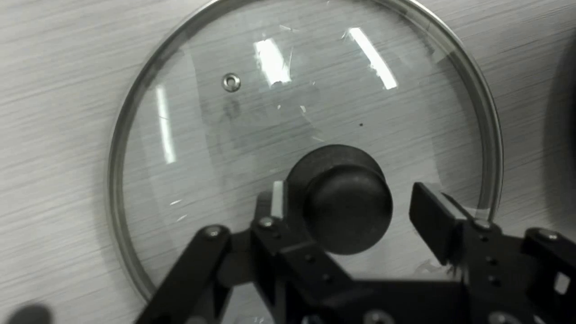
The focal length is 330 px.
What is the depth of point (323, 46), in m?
0.204
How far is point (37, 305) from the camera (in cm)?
20.3
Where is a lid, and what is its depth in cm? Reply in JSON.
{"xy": [279, 78], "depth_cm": 20.3}
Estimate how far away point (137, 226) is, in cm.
20.4
